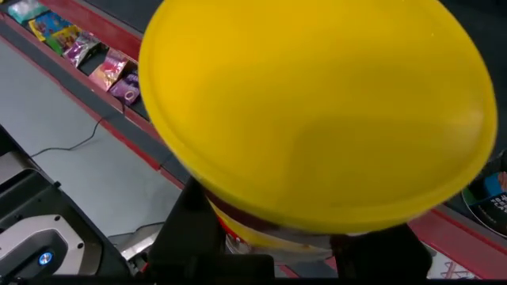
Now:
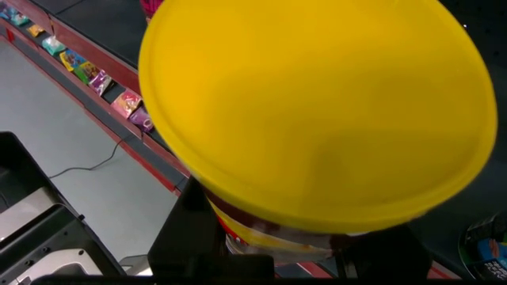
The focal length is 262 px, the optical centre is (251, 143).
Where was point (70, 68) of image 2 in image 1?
[42, 38]
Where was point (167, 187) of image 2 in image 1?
[152, 166]
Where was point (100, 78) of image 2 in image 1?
[75, 49]
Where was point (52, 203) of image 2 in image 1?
[23, 167]
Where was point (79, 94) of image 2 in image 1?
[54, 69]
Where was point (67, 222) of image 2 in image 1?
[41, 189]
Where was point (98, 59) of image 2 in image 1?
[69, 12]
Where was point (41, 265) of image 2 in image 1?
[13, 232]
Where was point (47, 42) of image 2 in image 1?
[13, 9]
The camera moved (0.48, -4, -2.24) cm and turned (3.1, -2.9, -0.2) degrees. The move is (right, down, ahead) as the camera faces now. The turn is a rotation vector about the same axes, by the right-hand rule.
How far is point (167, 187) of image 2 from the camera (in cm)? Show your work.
In image 1: (152, 166)
Lens distortion: small
With the camera's turn undone = (152, 166) rotated by (-3.1, 2.9, 0.2) degrees = (166, 180)
Shift in y = 180 - 187 = -7 px, too small to triangulate
Depth by eye ≈ 123.5 cm
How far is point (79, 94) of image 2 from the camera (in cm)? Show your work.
In image 1: (54, 69)
Lens distortion: small
With the camera's turn undone = (54, 69) rotated by (-3.1, 2.9, 0.2) degrees = (77, 86)
Shift in y = 86 - 94 = -8 px, too small to triangulate
Depth by eye ≈ 151.8 cm
